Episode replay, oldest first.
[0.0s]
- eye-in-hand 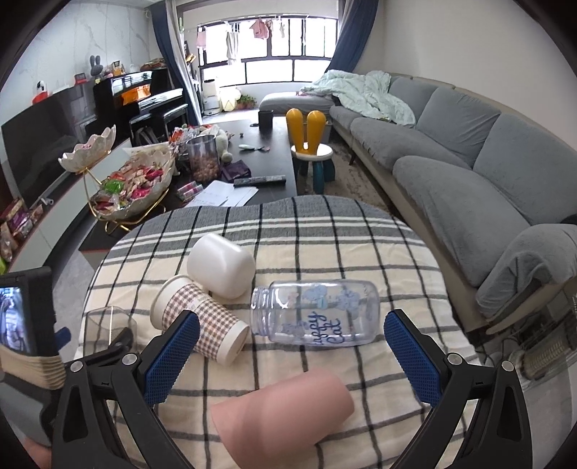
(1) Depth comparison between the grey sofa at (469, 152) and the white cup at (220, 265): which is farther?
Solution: the grey sofa
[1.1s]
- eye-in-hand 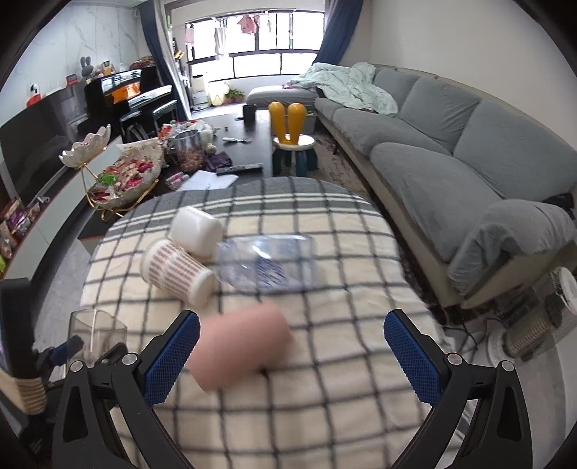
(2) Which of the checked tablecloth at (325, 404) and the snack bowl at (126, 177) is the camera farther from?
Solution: the snack bowl
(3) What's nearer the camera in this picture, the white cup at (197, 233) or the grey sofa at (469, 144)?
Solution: the white cup
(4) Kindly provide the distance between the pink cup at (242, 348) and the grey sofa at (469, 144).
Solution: roughly 140.7 cm
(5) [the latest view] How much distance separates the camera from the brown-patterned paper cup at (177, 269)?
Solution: roughly 24.5 cm
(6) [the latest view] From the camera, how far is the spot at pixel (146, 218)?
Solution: roughly 39.4 cm
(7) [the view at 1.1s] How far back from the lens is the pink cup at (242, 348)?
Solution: roughly 18.7 cm
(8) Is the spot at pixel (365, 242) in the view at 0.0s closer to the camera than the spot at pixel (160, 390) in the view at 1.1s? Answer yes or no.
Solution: no
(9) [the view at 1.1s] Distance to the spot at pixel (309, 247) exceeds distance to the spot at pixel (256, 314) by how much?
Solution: roughly 4.7 cm
